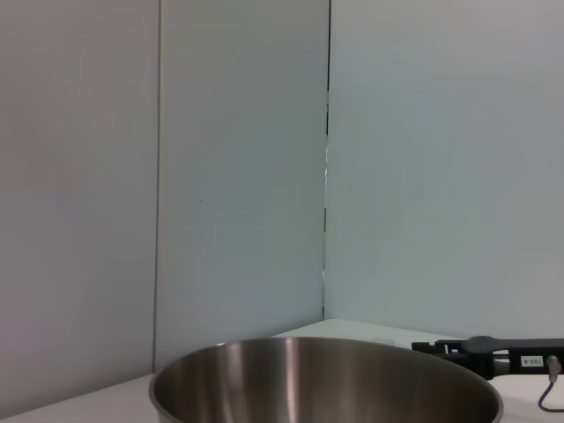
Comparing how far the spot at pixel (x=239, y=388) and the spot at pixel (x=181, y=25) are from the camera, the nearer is the spot at pixel (x=239, y=388).
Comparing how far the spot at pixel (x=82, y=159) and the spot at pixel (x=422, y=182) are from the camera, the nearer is the spot at pixel (x=82, y=159).
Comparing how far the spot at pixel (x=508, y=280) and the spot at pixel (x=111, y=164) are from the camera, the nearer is the spot at pixel (x=111, y=164).
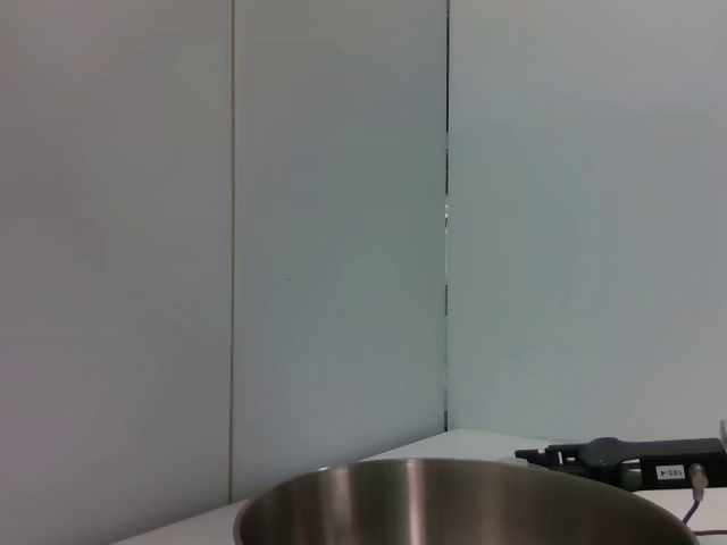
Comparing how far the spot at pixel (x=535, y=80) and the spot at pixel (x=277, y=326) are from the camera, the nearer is the spot at pixel (x=277, y=326).
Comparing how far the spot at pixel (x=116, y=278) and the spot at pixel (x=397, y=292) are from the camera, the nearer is the spot at pixel (x=116, y=278).
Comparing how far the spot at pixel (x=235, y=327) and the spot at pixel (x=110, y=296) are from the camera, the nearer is the spot at pixel (x=110, y=296).
